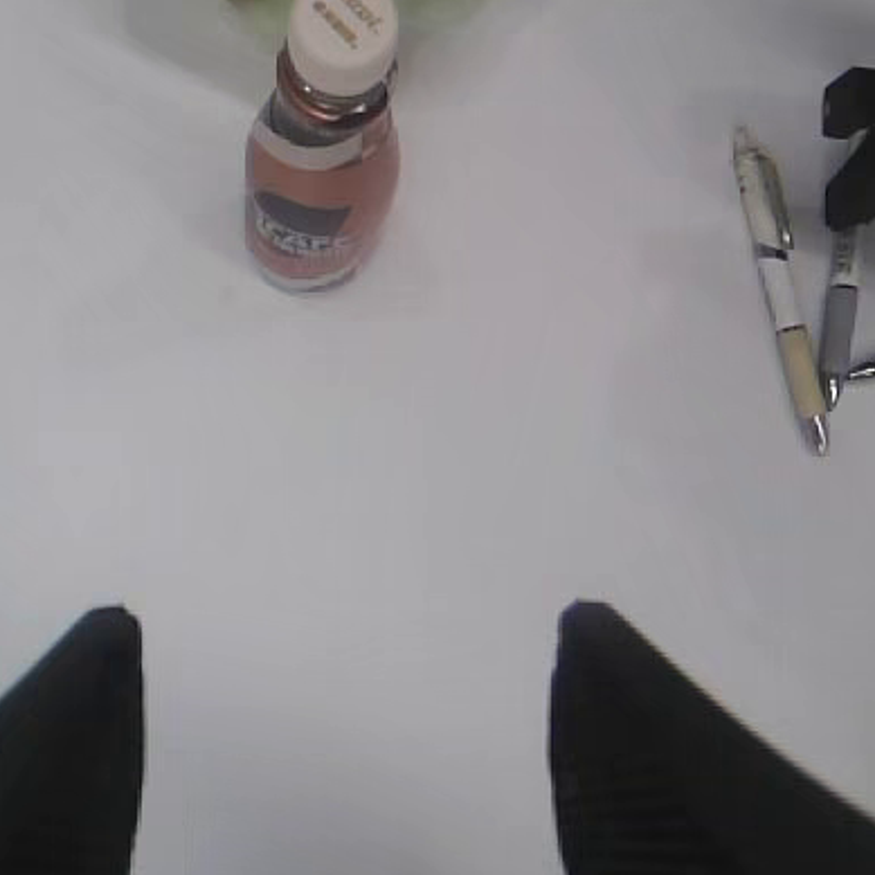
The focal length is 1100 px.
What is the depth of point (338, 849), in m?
0.423
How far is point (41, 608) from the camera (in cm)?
43.5
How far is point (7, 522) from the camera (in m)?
0.441
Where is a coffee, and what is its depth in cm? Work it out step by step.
Location: (322, 133)
Edges: (248, 132), (397, 132)
Span in pixels = 397 - 248 = 149 px
True span: about 5.2 cm
Distance from the camera = focal length * true span / span in pixels = 1100 * 5.2 / 149 = 38.4 cm
